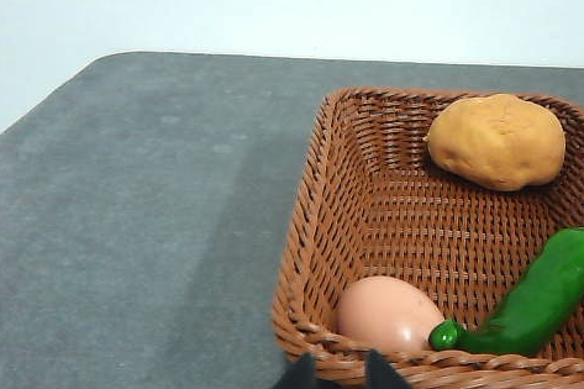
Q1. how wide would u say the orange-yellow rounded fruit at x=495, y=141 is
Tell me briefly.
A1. Approximately 91 millimeters.

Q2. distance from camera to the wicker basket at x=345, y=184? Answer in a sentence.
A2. The camera is 352 millimeters from the wicker basket at x=345, y=184.

